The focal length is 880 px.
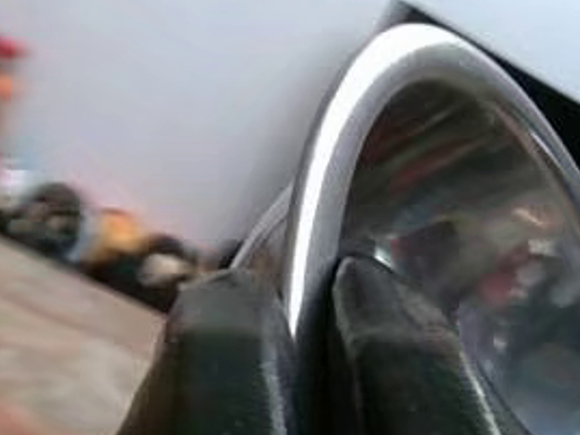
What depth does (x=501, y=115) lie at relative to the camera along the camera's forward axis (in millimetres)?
176

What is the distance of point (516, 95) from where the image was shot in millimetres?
180

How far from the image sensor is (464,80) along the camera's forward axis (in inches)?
6.35

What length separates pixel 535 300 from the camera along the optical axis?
205 millimetres

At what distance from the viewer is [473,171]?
183 millimetres

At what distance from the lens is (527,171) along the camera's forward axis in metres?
0.190

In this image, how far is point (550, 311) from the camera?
20.6cm

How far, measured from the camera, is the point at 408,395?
0.069m

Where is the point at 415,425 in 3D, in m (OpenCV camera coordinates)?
(0.009, 0.016, 0.066)

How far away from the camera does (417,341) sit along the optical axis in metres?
0.075
